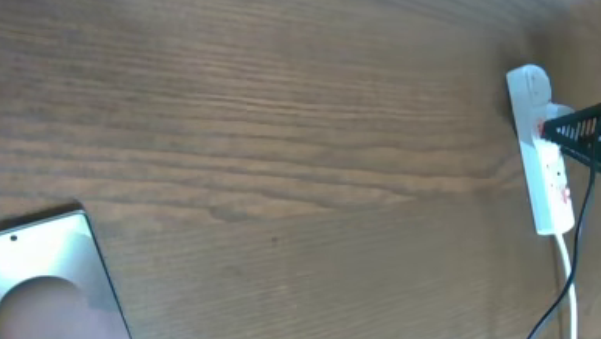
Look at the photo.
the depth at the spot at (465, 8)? 23.1 inches
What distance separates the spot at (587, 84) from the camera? 29.2 inches
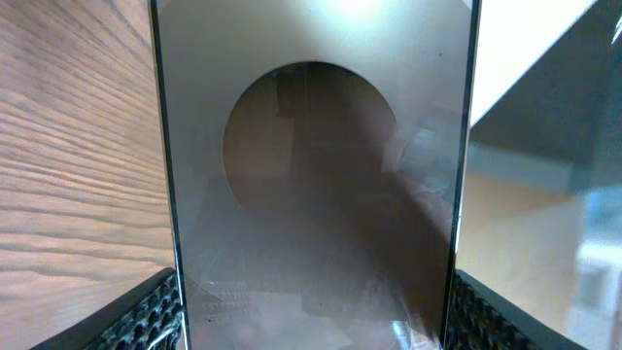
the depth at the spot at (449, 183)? 3.2 inches
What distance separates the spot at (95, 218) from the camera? 10.4 inches
